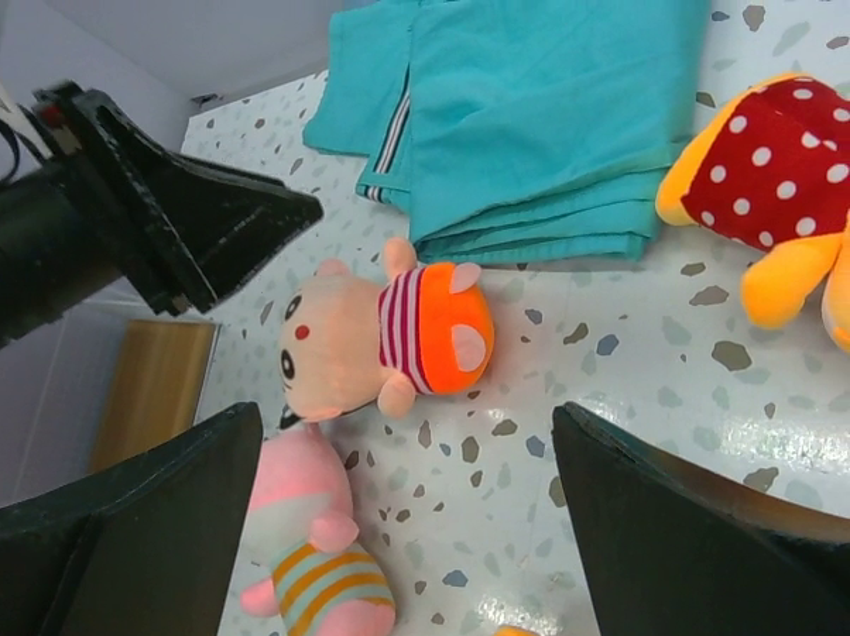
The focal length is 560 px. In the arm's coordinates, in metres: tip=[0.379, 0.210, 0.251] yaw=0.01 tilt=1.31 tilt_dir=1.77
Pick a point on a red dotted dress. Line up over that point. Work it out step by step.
Red dotted dress: pixel (770, 186)
Spot straight below the gripper: (640, 493)
Error right in the image ≈ 0.099 m
Error up in the image ≈ 0.128 m
Image right, in the arm's axes = (cos(yaw), sin(yaw)) = (cos(0.01), sin(0.01)) = (1.000, 0.010)
Image up, in the arm's axes = (-sin(yaw), cos(yaw)) = (-0.010, 1.000)
Move = error right * image right + error up * image up = 0.099 * (1.000, 0.010) + 0.128 * (-0.010, 1.000) = (0.098, 0.129) m
New position = tip + move = (0.379, 0.210) + (0.098, 0.129) = (0.477, 0.339) m
Length of the move = sqrt(0.098^2 + 0.129^2) = 0.162 m
Already lined up (within 0.02 m)? 0.162 >= 0.02, so no
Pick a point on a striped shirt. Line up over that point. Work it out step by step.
Striped shirt: pixel (315, 581)
Spot straight below the gripper: (640, 493)
Error right in the image ≈ -0.198 m
Error up in the image ≈ -0.050 m
Image right, in the arm's axes = (cos(yaw), sin(yaw)) = (cos(0.01), sin(0.01)) = (1.000, 0.010)
Image up, in the arm's axes = (-sin(yaw), cos(yaw)) = (-0.010, 1.000)
Move = error right * image right + error up * image up = -0.198 * (1.000, 0.010) + (-0.050) * (-0.010, 1.000) = (-0.198, -0.052) m
New position = tip + move = (0.379, 0.210) + (-0.198, -0.052) = (0.181, 0.158) m
Length of the move = sqrt((-0.198)^2 + (-0.052)^2) = 0.205 m
Already lined up (within 0.02 m)? 0.205 >= 0.02, so no
